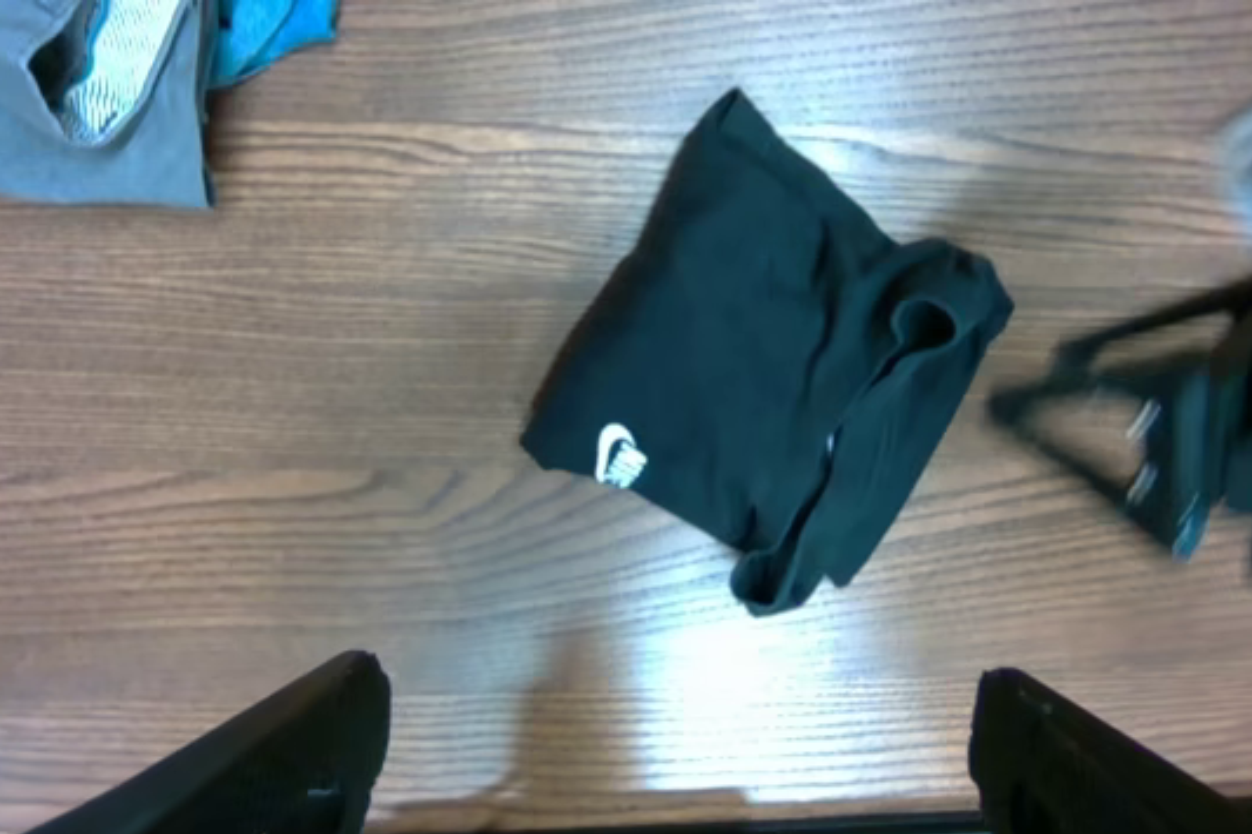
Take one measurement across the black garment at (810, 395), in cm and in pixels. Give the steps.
True size ~ 17.7 cm
Endpoints: (620, 266), (919, 469)
Size in pixels = sqrt((919 - 620)**2 + (469 - 266)**2) = 361 px
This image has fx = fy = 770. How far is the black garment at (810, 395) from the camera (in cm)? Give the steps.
Depth = focal length * true size / size in pixels = 770 * 17.7 / 361 = 37.8 cm
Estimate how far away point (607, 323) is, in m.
0.343
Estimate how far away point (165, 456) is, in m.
0.364
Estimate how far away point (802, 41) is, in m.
0.349
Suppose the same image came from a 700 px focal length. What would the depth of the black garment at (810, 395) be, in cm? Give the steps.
Depth = focal length * true size / size in pixels = 700 * 17.7 / 361 = 34.3 cm
